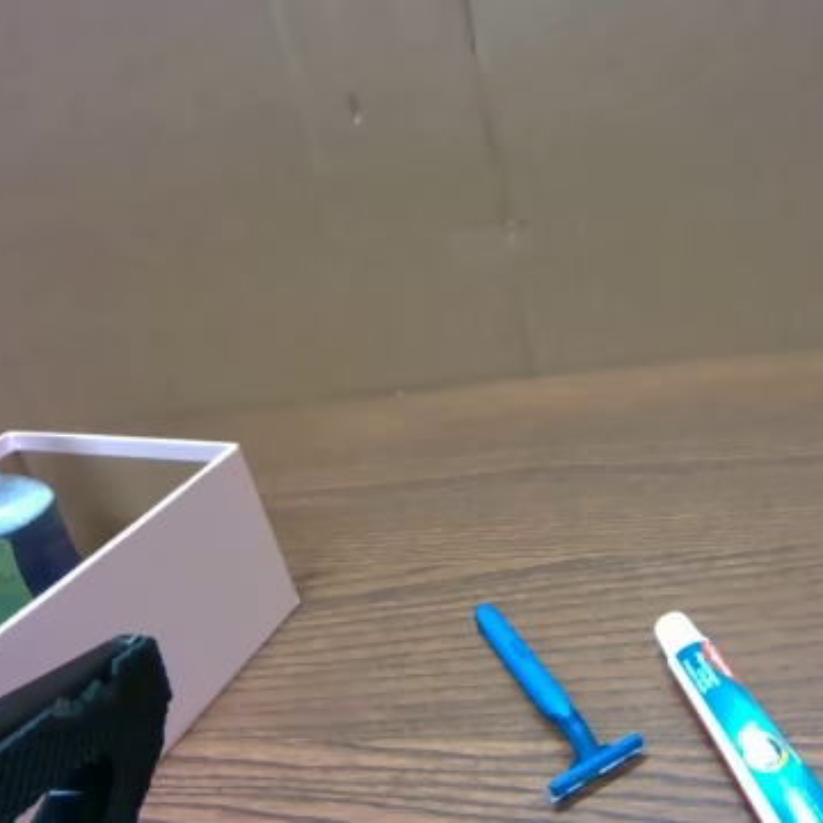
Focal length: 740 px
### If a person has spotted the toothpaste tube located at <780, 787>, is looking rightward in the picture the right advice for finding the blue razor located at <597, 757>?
no

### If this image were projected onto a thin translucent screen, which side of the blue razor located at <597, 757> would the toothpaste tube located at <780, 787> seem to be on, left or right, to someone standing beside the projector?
right

